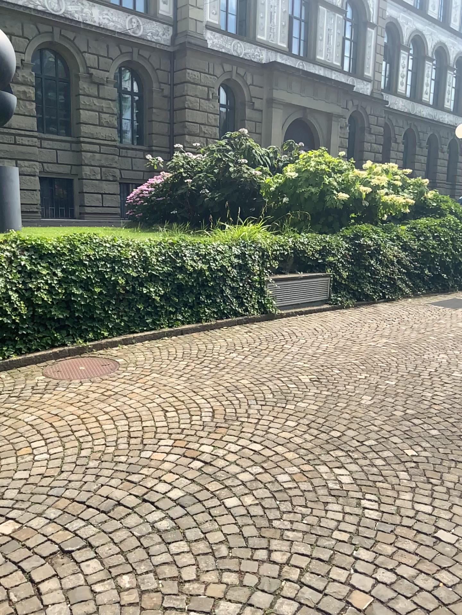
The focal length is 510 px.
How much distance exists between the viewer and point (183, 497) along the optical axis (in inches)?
117

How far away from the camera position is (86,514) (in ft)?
9.16

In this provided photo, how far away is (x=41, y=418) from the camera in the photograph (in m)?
4.11

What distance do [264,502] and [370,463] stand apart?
2.97ft

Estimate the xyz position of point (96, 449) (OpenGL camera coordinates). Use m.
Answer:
(-0.92, -1.02, -3.53)

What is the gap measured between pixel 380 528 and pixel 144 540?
1.23m

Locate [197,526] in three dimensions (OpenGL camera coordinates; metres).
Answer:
(-0.17, -1.18, -2.70)

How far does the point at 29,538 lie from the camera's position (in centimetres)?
261

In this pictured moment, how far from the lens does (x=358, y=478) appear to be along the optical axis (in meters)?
3.24

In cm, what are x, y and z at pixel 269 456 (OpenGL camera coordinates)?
(27, -107, -352)

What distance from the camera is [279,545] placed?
2551 mm

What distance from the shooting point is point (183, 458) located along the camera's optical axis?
135 inches

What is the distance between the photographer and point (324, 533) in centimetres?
265

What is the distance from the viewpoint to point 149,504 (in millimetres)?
2885
